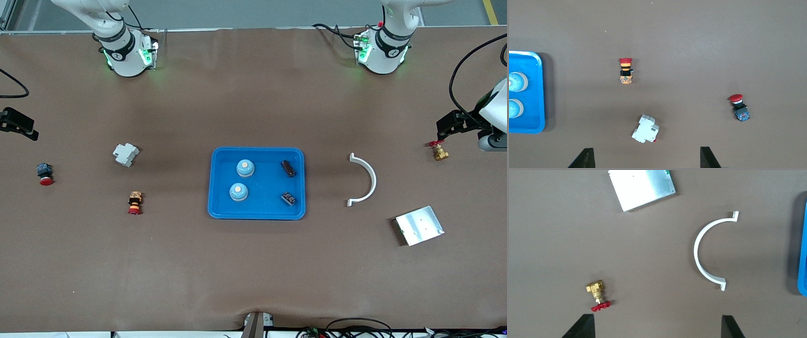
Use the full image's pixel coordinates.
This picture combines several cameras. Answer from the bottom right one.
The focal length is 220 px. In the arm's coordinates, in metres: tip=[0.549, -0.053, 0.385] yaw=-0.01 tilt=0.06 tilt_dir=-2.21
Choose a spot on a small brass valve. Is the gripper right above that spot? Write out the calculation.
Small brass valve: at (596, 293)
Where the gripper would land: (673, 248)
Offset right in the picture ≈ -0.200 m
Offset up in the picture ≈ -0.111 m
Picture right, in the arm's axes = (cos(yaw), sin(yaw)) = (cos(-0.01), sin(-0.01)) = (1.000, -0.010)
Picture up, in the arm's axes = (-sin(yaw), cos(yaw)) = (0.010, 1.000)
Move = offset right × picture right + offset up × picture up = -0.200 × (1.000, -0.010) + (-0.111) × (0.010, 1.000) = (-0.201, -0.109) m
New position = tip + move = (0.549, -0.053) + (-0.201, -0.109) = (0.348, -0.162) m
Distance to move = √((-0.201)² + (-0.109)²) = 0.229 m
Lined up (within 0.02 m)? 0.229 ≥ 0.02, so no
